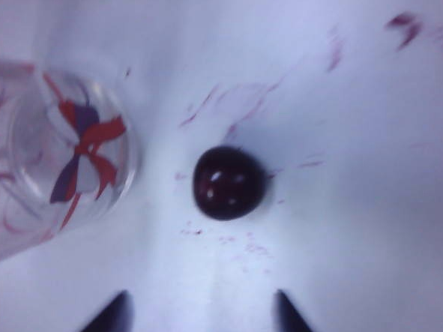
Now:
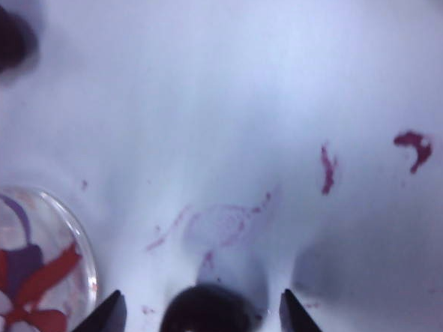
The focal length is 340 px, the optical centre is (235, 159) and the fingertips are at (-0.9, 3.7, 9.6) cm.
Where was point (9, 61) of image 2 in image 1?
out of view
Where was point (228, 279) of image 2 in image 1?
[248, 147]
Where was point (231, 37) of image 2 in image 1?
out of view
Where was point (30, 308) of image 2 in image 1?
[92, 149]
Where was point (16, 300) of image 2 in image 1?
[82, 138]
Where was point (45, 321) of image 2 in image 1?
[101, 165]
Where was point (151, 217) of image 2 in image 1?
[184, 98]
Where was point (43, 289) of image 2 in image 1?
[100, 140]
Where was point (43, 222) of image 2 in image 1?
[97, 97]
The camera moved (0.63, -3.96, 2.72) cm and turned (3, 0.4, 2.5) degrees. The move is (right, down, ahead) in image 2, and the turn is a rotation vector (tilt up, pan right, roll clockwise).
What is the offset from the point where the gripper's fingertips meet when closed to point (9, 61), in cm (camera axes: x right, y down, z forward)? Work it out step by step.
Same point in image 1: out of view, so can't triangulate
Depth by eye ~ 13.0 cm
Right of the camera = (x - centre x) * depth / focal length = (9 - 235) * 13.0 / 340 = -8.6 cm
Down from the camera = (y - centre y) * depth / focal length = (61 - 159) * 13.0 / 340 = -3.7 cm
Offset = (right, down, depth) - fingertips = (-8.6, -3.7, 13.0) - (-0.9, 3.7, 9.6) = (-7.7, -7.4, 3.4) cm
Between the fingers? no
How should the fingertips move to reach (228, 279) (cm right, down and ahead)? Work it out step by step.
Same point in image 1: (248, 147)
Lens distortion: small
Corrected for the turn = (248, 147) rotated by (-3, -0.4, -2.5) degrees = (245, 164)
Shift in y = 164 - 279 = -115 px
Pixels from centre = 164 - 159 = 5 px
Depth = (focal length * move down - pixels from centre * move ahead) / shift = (340 * (-3.96) - 5 * 2.72) / (-115) = (-1346.4 - 13.6) / (-115) = -1360 / (-115) = 11.8 cm
Right of the camera = (x - centre x) * depth / focal length = (228 - 235) * 11.8 / 340 = -0.2 cm
Down from the camera = (y - centre y) * depth / focal length = (279 - 159) * 11.8 / 340 = 4.2 cm
Offset = (right, down, depth) - fingertips = (-0.2, 4.2, 11.8) - (-0.9, 3.7, 9.6) = (0.7, 0.5, 2.2) cm
Between the fingers? no
